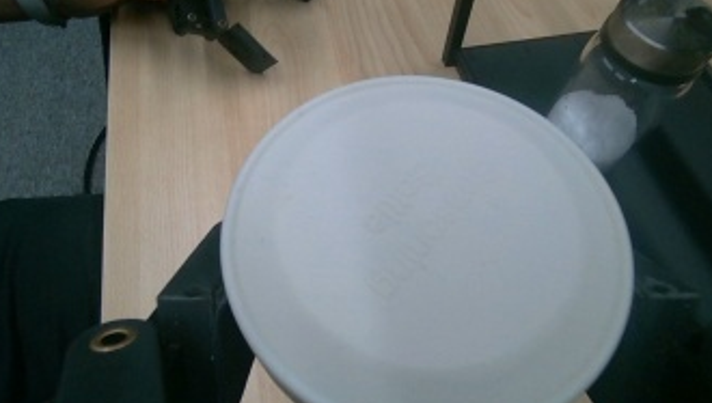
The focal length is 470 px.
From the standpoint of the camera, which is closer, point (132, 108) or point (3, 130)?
point (132, 108)

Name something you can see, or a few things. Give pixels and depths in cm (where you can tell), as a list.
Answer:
- white lid (428, 259)
- metal cap (665, 31): 22.5 cm

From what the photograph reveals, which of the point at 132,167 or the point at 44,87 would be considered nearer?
the point at 132,167

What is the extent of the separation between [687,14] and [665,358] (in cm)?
23.4

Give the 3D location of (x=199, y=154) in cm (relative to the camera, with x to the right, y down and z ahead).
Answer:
(-10.4, -3.1, 31.1)

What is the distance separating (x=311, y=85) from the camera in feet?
1.140

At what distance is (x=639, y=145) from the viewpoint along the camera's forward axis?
321 millimetres

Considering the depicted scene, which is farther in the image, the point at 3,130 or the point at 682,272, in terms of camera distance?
the point at 3,130

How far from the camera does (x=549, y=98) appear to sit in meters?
0.339

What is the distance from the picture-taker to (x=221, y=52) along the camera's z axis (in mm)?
360

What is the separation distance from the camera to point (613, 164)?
303 mm

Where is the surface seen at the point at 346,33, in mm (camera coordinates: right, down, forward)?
(-8, -134, 377)

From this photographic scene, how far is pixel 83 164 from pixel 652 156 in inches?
39.92

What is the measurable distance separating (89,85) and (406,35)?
97.6 cm

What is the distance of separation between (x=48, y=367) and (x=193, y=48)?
0.241 metres

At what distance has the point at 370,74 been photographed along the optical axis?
356mm

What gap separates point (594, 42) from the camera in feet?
0.821

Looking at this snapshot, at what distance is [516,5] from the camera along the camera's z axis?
1.325ft
